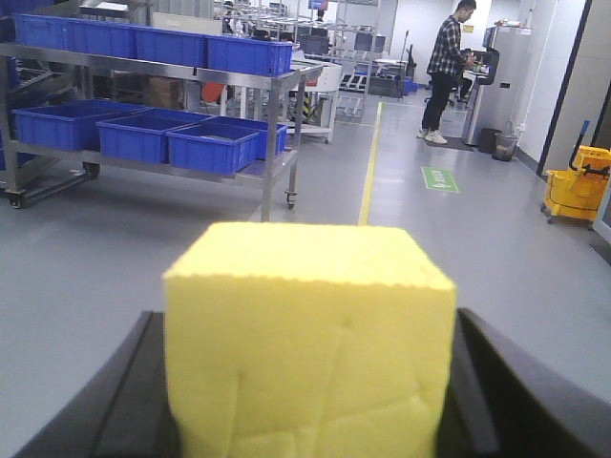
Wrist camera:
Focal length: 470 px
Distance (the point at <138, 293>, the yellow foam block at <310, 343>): 210.4 centimetres.
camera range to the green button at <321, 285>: Not visible.
